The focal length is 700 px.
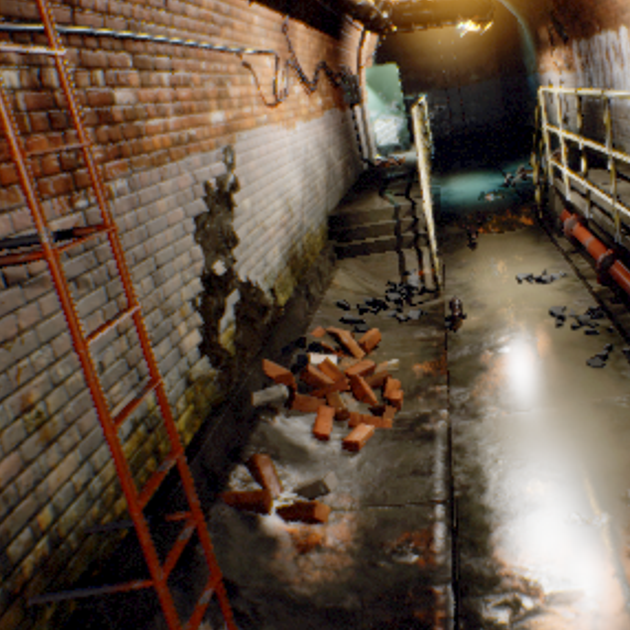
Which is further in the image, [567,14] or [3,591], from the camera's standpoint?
[567,14]

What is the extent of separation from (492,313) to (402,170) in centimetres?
676

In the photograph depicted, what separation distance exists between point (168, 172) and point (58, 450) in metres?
2.08

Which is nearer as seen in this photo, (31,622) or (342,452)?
(31,622)

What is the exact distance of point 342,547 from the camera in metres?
3.96

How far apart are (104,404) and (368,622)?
1.69m

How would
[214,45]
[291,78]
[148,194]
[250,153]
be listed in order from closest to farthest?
1. [148,194]
2. [214,45]
3. [250,153]
4. [291,78]

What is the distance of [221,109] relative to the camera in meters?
5.88

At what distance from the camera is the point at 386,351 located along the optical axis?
6.70m

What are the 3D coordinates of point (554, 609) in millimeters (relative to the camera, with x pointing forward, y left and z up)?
(3305, -1171, -1433)

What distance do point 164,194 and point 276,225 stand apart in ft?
8.54

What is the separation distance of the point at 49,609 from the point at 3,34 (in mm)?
2271

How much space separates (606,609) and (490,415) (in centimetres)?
224

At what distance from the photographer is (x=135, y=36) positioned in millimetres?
4227

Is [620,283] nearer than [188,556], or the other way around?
[188,556]

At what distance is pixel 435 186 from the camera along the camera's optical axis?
17.0 metres

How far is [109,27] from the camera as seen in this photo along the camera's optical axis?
4050mm

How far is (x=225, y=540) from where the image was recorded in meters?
3.91

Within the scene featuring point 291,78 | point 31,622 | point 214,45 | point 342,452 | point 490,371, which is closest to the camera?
point 31,622

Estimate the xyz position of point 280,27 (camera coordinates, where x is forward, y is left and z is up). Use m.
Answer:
(7.97, 0.31, 3.19)

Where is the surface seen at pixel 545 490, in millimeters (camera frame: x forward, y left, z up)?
(4231, -1447, -1096)

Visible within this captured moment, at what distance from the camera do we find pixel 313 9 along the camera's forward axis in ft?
31.3

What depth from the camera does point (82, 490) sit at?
3.34m
